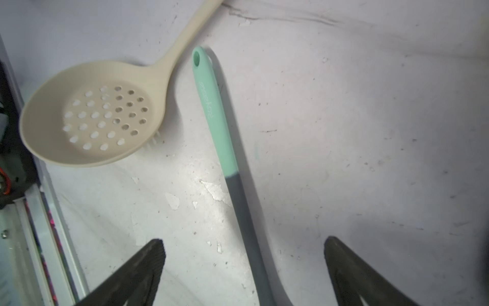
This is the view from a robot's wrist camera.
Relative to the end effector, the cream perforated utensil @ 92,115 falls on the left.
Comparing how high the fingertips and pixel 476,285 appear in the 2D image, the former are higher.
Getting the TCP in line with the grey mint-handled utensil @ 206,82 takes 3.2 cm to the left and 7.0 cm up.
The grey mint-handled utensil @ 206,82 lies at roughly 15.1 cm from the camera.
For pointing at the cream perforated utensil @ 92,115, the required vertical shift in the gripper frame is up.
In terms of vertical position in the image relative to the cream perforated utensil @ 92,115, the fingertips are further down.
